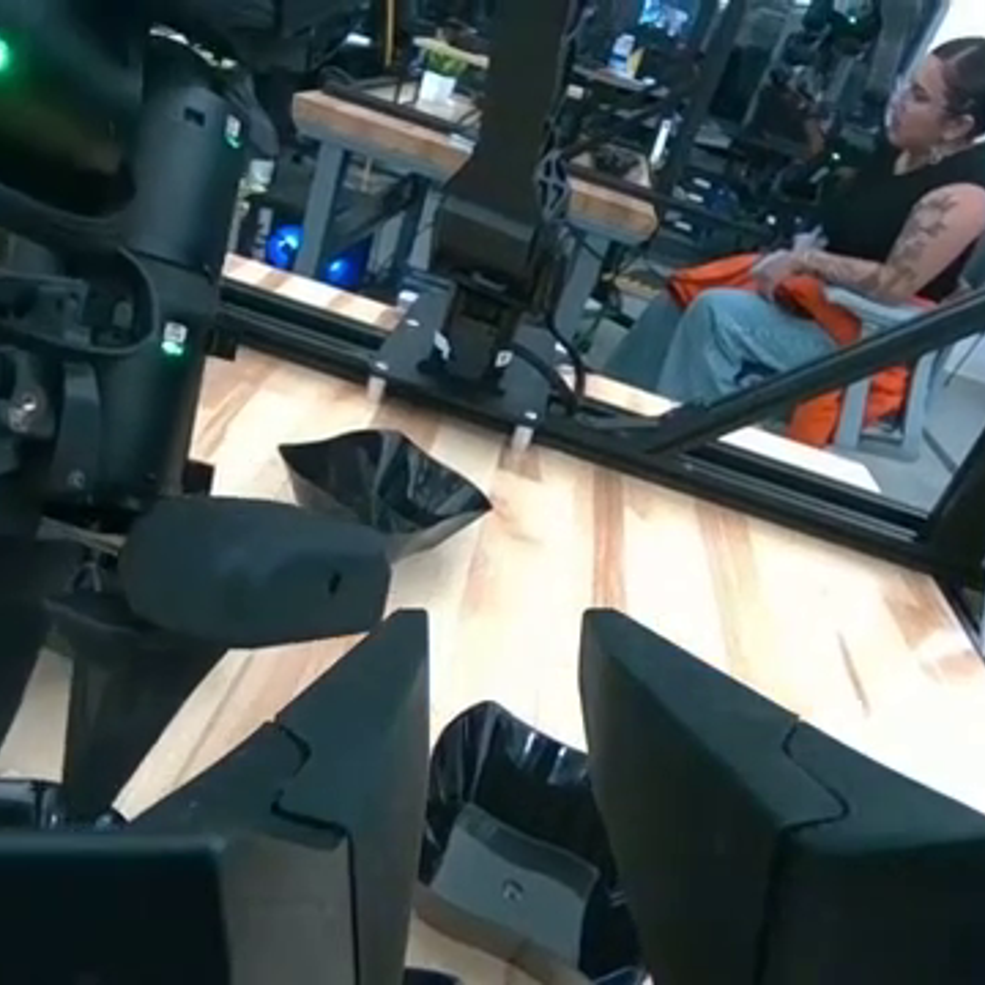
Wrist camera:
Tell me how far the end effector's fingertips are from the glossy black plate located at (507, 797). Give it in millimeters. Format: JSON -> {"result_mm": 225}
